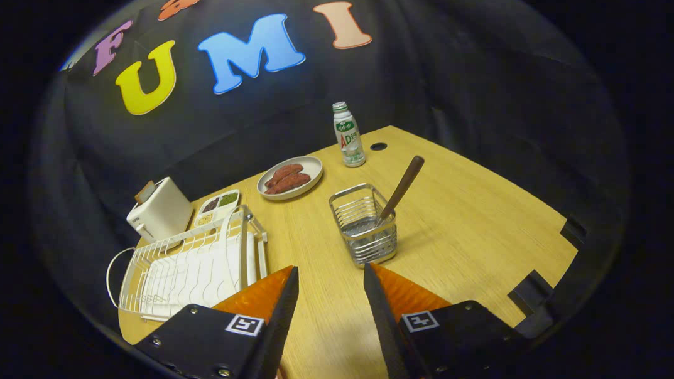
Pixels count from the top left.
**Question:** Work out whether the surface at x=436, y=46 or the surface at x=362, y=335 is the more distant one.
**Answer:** surface at x=436, y=46

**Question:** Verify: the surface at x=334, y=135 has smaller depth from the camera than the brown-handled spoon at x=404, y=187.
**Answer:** no

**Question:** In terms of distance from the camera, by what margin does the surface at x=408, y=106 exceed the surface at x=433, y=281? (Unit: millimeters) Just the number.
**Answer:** 578

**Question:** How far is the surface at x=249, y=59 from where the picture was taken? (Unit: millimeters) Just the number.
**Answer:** 527

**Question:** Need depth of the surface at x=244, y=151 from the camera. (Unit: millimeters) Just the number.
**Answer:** 688

